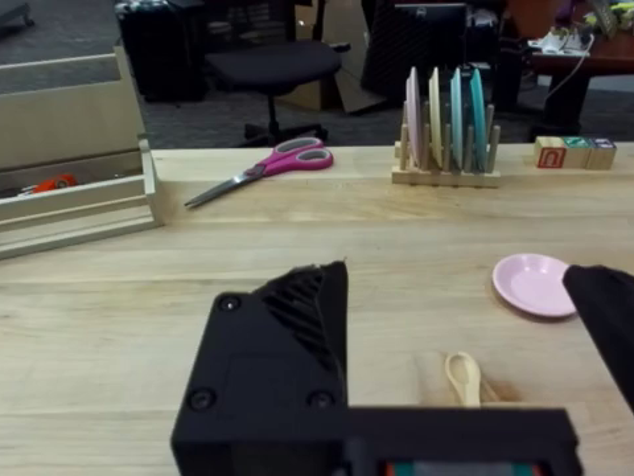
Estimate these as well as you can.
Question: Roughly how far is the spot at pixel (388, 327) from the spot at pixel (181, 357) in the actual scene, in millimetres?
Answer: Somewhere around 164 millimetres.

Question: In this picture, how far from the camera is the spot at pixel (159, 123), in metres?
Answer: Estimated at 2.938 metres.

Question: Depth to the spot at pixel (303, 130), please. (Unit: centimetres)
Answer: The spot at pixel (303, 130) sits about 258.1 centimetres away.

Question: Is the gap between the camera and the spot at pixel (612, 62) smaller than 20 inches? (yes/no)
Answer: no

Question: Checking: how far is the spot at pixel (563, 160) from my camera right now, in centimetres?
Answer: It's about 57.8 centimetres away.

